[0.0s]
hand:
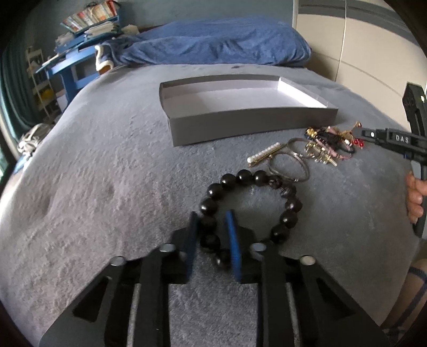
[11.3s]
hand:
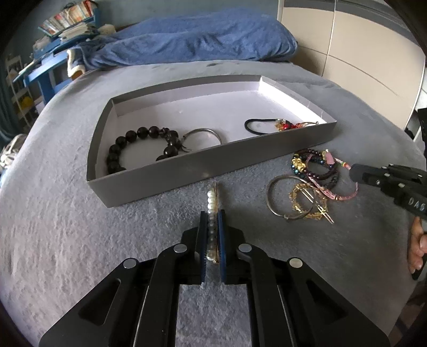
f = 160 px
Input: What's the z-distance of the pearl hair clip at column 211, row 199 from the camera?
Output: Depth: 12.6 cm.
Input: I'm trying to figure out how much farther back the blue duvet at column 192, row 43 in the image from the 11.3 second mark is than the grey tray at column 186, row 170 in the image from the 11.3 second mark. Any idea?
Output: 54.1 cm more distance.
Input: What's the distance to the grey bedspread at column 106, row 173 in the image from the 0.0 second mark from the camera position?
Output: It's 15.6 cm away.
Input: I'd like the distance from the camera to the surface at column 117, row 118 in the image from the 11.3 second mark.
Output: It's about 22.1 cm away.
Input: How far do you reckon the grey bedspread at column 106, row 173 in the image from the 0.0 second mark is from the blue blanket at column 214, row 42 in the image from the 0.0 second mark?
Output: Best guess: 98.1 cm.
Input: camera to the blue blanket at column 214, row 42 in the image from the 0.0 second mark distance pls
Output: Close to 73.6 cm.
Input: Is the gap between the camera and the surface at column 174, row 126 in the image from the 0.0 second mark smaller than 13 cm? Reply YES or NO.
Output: NO
